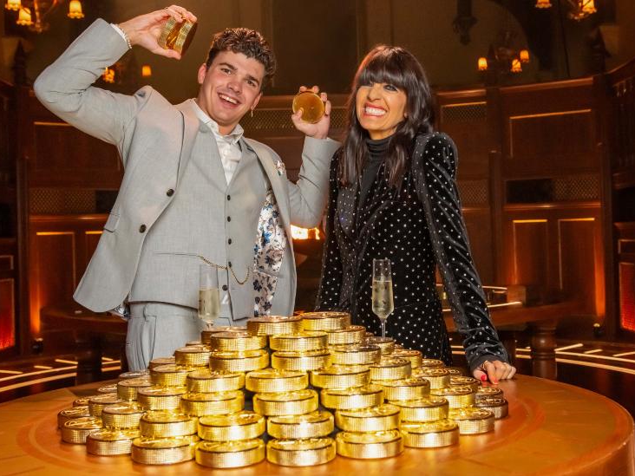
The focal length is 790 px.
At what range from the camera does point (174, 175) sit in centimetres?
208

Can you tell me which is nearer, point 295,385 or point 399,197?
point 295,385

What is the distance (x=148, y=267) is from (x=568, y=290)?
7269mm

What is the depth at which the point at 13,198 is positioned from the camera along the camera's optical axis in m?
8.12

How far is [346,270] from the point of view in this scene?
2105mm

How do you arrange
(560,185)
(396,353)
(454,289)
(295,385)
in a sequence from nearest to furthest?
(295,385), (396,353), (454,289), (560,185)

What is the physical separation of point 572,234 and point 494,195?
93cm

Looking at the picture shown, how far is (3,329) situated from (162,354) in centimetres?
630

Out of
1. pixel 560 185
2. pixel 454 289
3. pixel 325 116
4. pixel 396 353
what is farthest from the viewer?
pixel 560 185

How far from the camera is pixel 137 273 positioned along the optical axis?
208cm

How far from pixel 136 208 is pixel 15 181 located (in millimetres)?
6739

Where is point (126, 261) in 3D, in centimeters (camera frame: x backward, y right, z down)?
(-203, -49, 6)

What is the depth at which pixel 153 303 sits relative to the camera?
2065 millimetres

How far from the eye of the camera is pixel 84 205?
861 cm

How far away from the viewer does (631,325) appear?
7.99 m

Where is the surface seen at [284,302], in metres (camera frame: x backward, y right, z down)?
(-2.42, -0.10, 0.20)

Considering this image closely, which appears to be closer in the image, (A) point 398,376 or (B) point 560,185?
(A) point 398,376

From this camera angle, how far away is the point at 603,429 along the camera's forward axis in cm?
136

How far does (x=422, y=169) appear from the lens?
1.94 metres

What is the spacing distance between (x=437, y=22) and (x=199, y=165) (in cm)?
786

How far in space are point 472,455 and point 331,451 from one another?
0.72ft

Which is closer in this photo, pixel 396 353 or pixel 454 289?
pixel 396 353

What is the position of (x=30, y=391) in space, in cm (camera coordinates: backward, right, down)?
(-577, -211, 113)
